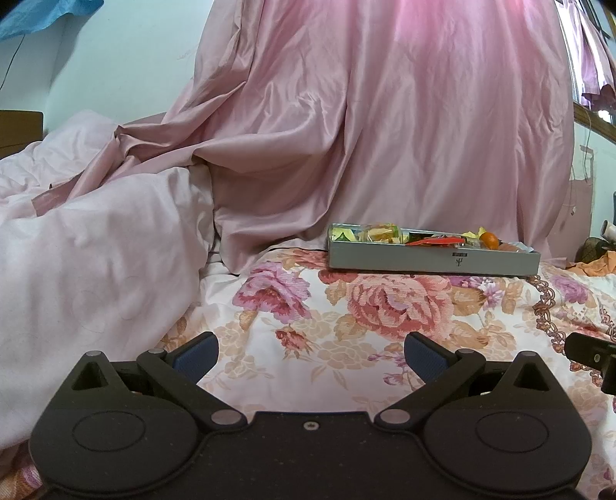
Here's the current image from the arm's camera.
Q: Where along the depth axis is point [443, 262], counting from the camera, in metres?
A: 0.365 m
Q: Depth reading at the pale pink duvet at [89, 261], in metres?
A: 0.179 m
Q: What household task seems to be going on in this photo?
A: making the bed
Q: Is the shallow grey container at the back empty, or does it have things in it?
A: it has things in it
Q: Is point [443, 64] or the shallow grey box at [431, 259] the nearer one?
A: The shallow grey box at [431, 259]
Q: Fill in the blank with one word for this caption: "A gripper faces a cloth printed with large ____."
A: flowers
